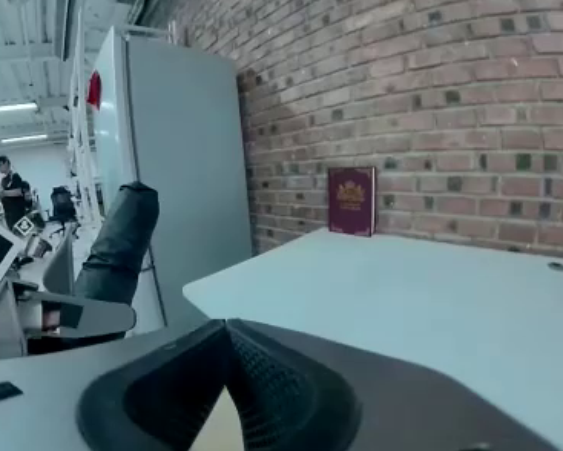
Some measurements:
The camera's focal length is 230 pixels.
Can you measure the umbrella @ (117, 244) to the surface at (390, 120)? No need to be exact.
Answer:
approximately 76 centimeters
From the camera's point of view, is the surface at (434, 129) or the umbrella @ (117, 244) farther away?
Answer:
the surface at (434, 129)
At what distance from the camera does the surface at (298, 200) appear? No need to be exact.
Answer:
approximately 95 centimeters
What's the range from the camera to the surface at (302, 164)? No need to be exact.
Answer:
approximately 90 centimeters
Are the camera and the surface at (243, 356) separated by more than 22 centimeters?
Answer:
no
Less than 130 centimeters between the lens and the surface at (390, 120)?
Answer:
yes
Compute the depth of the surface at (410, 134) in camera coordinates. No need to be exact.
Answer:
approximately 64 centimeters
